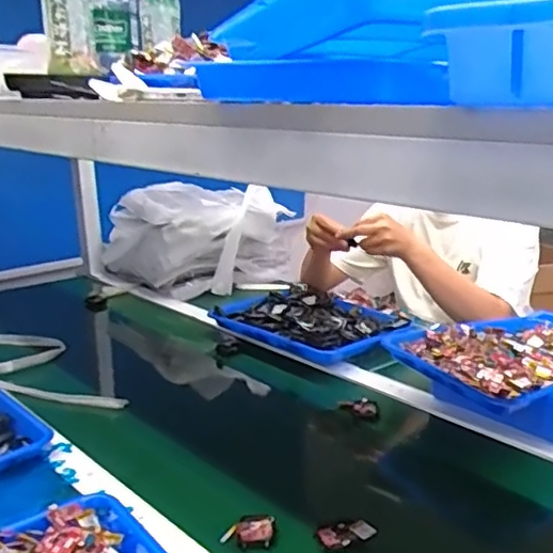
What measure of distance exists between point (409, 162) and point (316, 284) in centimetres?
93.5

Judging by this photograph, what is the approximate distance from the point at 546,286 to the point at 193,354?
5.524 feet

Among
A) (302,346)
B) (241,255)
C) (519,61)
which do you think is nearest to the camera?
(519,61)

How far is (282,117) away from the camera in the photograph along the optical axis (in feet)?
1.36

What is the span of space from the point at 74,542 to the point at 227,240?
829 mm

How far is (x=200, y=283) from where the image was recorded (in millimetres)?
1452

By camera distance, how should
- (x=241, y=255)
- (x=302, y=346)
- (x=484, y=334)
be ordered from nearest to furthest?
1. (x=484, y=334)
2. (x=302, y=346)
3. (x=241, y=255)

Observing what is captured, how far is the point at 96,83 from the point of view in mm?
705

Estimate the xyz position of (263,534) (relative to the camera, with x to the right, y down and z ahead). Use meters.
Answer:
(-0.012, 0.253, 0.625)

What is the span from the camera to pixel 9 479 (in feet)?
2.48

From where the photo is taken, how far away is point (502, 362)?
0.78 m

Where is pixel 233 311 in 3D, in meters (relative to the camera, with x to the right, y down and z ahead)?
(-0.079, 0.066, 1.216)

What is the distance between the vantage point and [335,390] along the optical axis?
100.9 cm

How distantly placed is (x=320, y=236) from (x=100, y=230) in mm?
654

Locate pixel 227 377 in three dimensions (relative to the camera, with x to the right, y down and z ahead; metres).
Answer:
(-0.106, 0.227, 1.445)

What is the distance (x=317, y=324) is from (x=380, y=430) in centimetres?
24.5

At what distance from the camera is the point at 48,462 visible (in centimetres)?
78.3

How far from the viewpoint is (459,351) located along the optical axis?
2.782ft

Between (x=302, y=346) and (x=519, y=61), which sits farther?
(x=302, y=346)

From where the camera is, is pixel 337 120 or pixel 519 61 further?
pixel 337 120

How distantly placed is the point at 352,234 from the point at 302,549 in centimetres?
58.0

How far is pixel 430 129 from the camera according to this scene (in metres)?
0.34

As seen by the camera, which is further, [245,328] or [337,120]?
[245,328]
